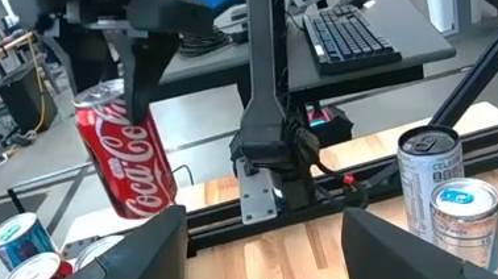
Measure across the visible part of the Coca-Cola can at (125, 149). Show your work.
Real size ≈ 6.2 cm
Edge pixels: (93, 164), (158, 135)
Apparent size = sqrt((158 - 93)^2 + (164 - 135)^2) = 71 px
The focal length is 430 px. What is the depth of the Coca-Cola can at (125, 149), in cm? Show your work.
Distance from the camera = focal length * real size / apparent size = 430 * 6.2 / 71 = 37.5 cm
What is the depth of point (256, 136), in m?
0.541
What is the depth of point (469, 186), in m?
0.365
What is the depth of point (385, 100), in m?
2.745
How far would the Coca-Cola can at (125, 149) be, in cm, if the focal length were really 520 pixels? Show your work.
Distance from the camera = focal length * real size / apparent size = 520 * 6.2 / 71 = 45.4 cm
